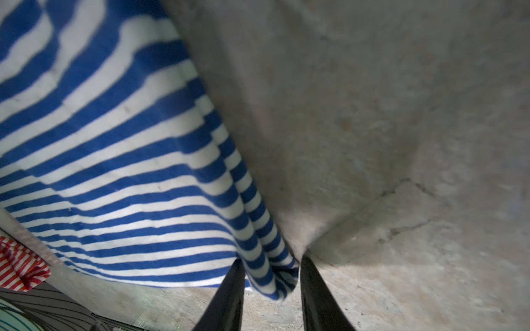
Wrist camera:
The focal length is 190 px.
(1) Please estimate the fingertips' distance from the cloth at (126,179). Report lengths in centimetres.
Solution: 7.5 cm.
